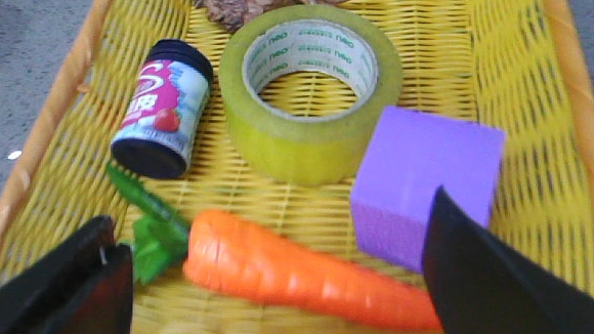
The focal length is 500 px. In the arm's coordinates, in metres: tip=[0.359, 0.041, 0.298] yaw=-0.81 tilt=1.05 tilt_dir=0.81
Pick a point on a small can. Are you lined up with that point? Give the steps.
Small can: pixel (162, 110)
Spot straight below the gripper: below the image
Gap right in the image ≈ -0.076 m
Gap up in the image ≈ 0.142 m
Image right, in the arm's axes = (cos(yaw), sin(yaw)) = (cos(-0.81), sin(-0.81)) = (0.689, -0.724)
Image up, in the arm's axes = (-sin(yaw), cos(yaw)) = (0.724, 0.689)
Move = gap right × image right + gap up × image up = -0.076 × (0.689, -0.724) + 0.142 × (0.724, 0.689) = (0.050, 0.153) m
Goal = tip + move = (0.359, 0.041) + (0.050, 0.153) = (0.409, 0.194) m
Distance to move = √(0.050² + 0.153²) = 0.161 m
Lined up (within 0.02 m)? 0.161 ≥ 0.02, so no
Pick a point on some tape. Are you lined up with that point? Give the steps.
Tape: pixel (309, 86)
Spot straight below the gripper: below the image
Gap right in the image ≈ 0.014 m
Gap up in the image ≈ 0.194 m
Image right, in the arm's axes = (cos(yaw), sin(yaw)) = (cos(-0.81), sin(-0.81)) = (0.689, -0.724)
Image up, in the arm's axes = (-sin(yaw), cos(yaw)) = (0.724, 0.689)
Move = gap right × image right + gap up × image up = 0.014 × (0.689, -0.724) + 0.194 × (0.724, 0.689) = (0.150, 0.124) m
Goal = tip + move = (0.359, 0.041) + (0.150, 0.124) = (0.509, 0.165) m
Distance to move = √(0.150² + 0.124²) = 0.195 m
Lined up (within 0.02 m)? 0.195 ≥ 0.02, so no
